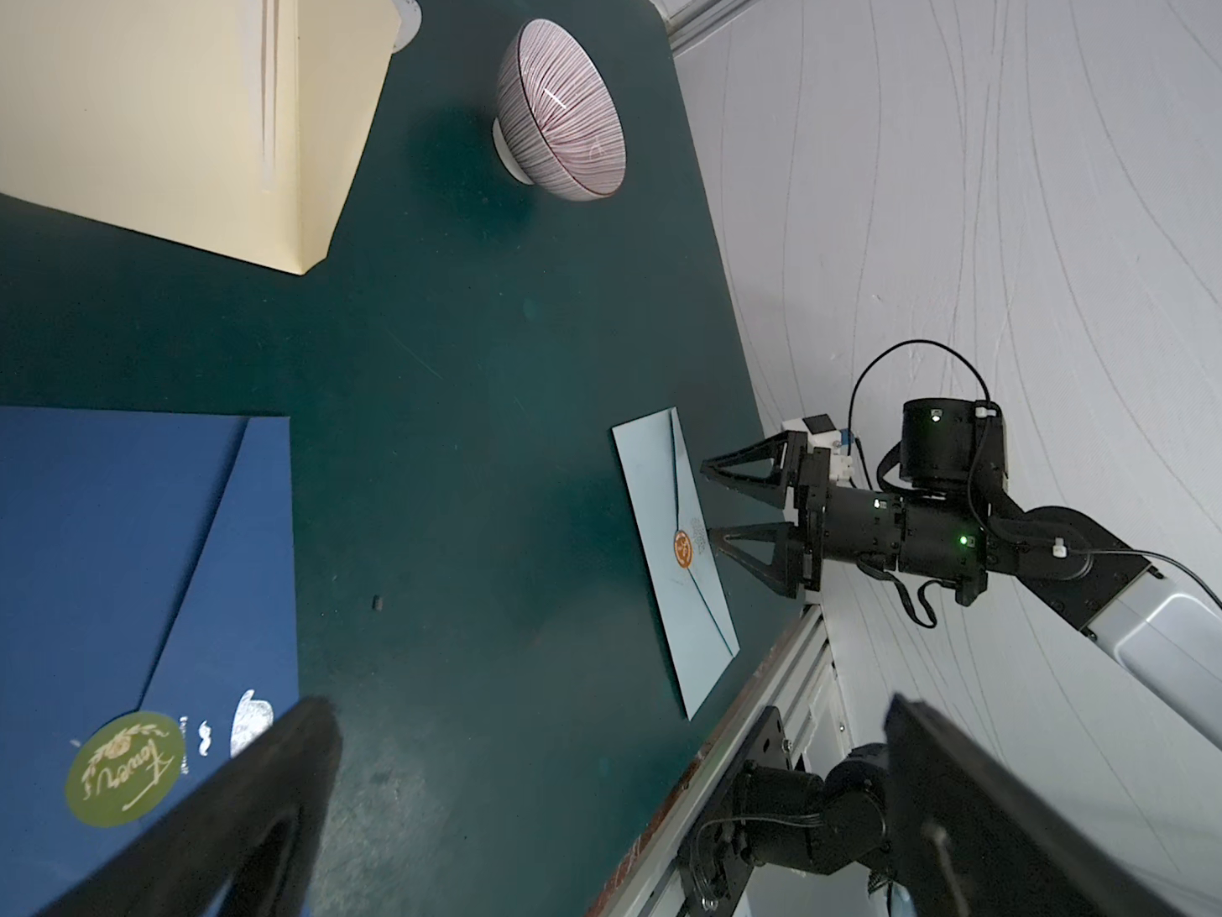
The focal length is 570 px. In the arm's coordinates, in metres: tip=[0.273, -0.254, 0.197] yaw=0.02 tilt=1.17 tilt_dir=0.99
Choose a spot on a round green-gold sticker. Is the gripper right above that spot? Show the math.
Round green-gold sticker: at (129, 760)
Where the gripper would land: (189, 696)
Gap right in the picture ≈ -0.012 m
Gap up in the picture ≈ -0.018 m
Picture right, in the arm's axes = (cos(yaw), sin(yaw)) = (cos(0.02), sin(0.02)) = (1.000, 0.020)
Picture up, in the arm's axes = (-sin(yaw), cos(yaw)) = (-0.020, 1.000)
Move = gap right × picture right + gap up × picture up = -0.012 × (1.000, 0.020) + (-0.018) × (-0.020, 1.000) = (-0.012, -0.018) m
Goal = tip + move = (0.273, -0.254) + (-0.012, -0.018) = (0.261, -0.272) m
Distance to move = √((-0.012)² + (-0.018)²) = 0.022 m
Lined up (within 0.02 m)? 0.022 ≥ 0.02, so no
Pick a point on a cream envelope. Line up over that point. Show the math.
Cream envelope: at (174, 60)
Where the gripper would land: (189, 696)
Gap right in the picture ≈ -0.063 m
Gap up in the picture ≈ 0.227 m
Picture right, in the arm's axes = (cos(yaw), sin(yaw)) = (cos(0.02), sin(0.02)) = (1.000, 0.020)
Picture up, in the arm's axes = (-sin(yaw), cos(yaw)) = (-0.020, 1.000)
Move = gap right × picture right + gap up × picture up = -0.063 × (1.000, 0.020) + 0.227 × (-0.020, 1.000) = (-0.068, 0.226) m
Goal = tip + move = (0.273, -0.254) + (-0.068, 0.226) = (0.205, -0.028) m
Distance to move = √((-0.068)² + 0.226²) = 0.236 m
Lined up before the move (within 0.02 m)? 0.236 ≥ 0.02, so no
